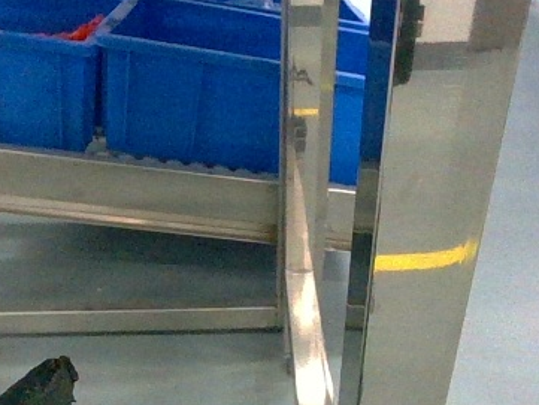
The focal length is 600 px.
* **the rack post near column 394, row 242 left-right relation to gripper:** Right.
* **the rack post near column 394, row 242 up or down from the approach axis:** Down.
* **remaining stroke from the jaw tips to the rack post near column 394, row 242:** 10.6 centimetres.
